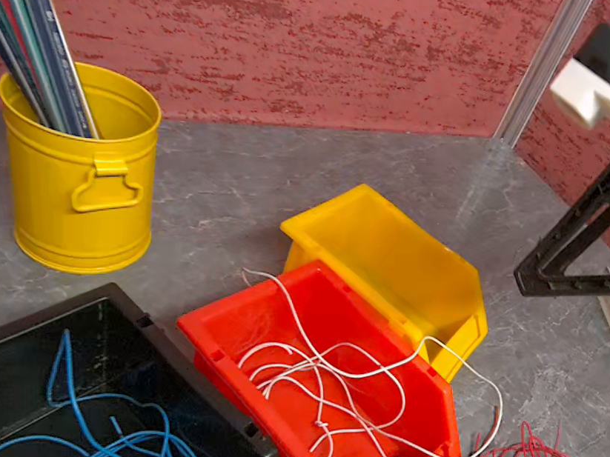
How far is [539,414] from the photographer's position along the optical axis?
0.436 m

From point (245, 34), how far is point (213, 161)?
152 mm

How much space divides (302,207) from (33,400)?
31.4 centimetres

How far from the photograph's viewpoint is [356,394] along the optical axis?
0.396 m

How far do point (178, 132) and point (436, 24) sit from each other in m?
0.391

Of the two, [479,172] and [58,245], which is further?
[479,172]

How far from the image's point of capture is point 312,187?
61.9 cm

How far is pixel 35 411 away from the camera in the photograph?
1.125ft

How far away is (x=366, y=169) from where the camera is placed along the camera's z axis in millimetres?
686

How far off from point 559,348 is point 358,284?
0.950 feet

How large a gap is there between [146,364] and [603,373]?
1.548ft

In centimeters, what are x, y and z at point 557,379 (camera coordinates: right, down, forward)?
(26.8, 15.1, 47.7)

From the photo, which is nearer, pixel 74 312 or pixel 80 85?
pixel 74 312

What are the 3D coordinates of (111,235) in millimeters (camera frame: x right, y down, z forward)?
(-137, 8, 430)

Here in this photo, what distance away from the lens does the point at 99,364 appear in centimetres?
35.7

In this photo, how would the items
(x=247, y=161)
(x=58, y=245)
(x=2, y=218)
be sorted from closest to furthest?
(x=58, y=245) < (x=2, y=218) < (x=247, y=161)

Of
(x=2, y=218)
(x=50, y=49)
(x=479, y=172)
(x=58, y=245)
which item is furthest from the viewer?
(x=479, y=172)

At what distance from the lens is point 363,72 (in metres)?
0.742

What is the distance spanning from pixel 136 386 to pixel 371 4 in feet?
1.745

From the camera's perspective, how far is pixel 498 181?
0.777 meters

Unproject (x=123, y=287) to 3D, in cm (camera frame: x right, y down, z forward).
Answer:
(-13.5, 4.6, 44.2)

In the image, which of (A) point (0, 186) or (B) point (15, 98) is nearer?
(B) point (15, 98)

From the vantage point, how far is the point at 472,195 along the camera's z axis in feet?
2.357
